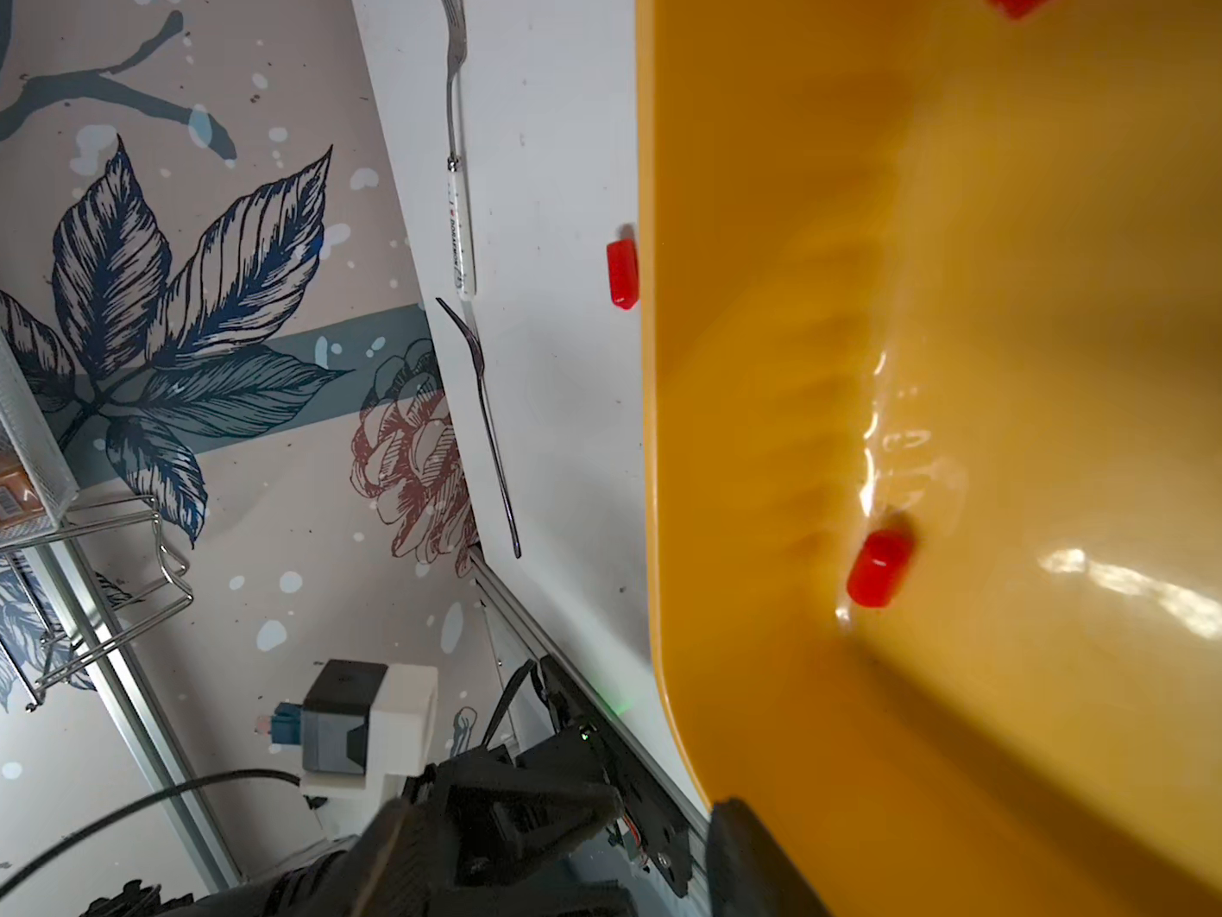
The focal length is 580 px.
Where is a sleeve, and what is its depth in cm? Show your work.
Position in the image: (882, 566)
Opposite edges: (862, 606), (904, 516)
Size in the image = sqrt((904 - 862)^2 + (606 - 516)^2) = 99 px
Physical size: about 2.6 cm
Depth = focal length * physical size / size in the image = 580 * 2.6 / 99 = 15.2 cm
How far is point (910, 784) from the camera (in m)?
0.159
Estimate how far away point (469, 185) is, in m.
0.354
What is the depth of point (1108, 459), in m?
0.111
